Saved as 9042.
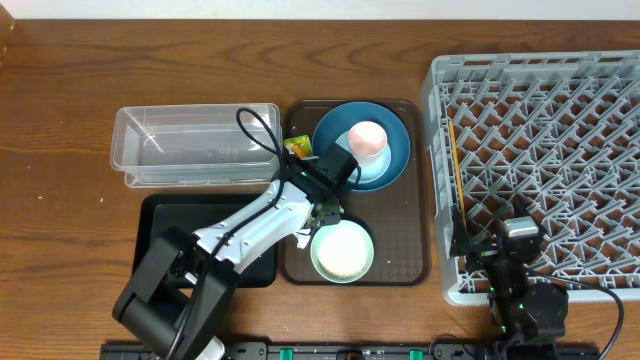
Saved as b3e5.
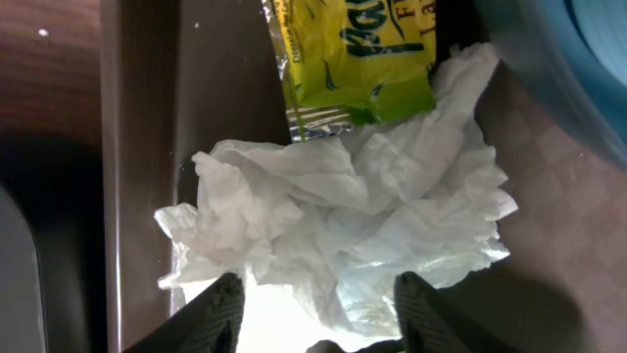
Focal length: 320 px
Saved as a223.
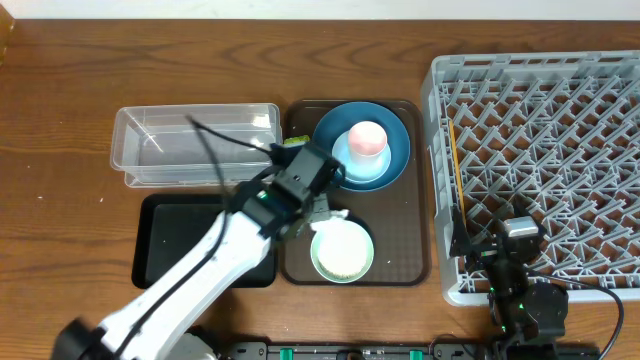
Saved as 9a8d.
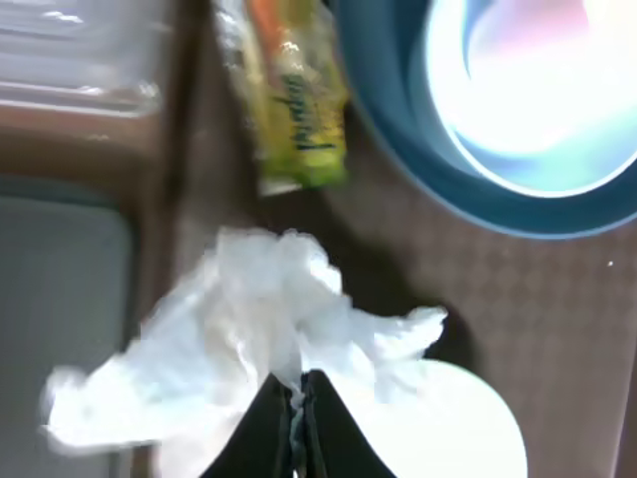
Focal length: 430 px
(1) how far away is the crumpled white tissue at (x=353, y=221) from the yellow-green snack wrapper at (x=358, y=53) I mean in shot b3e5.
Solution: Just about 4.5 cm.
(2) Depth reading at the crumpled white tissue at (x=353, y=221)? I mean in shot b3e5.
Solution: It's about 9.2 cm away.
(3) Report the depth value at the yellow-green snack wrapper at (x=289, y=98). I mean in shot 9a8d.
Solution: It's 20.2 cm away.
